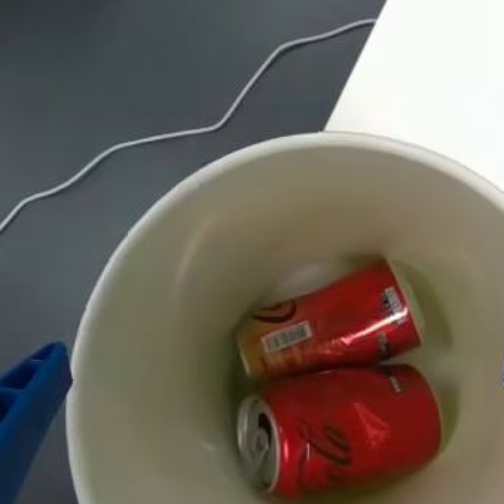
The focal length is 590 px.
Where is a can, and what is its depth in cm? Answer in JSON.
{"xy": [323, 431], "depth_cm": 31.9}
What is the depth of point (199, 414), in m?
0.331
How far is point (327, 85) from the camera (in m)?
1.350
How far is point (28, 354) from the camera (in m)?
1.243
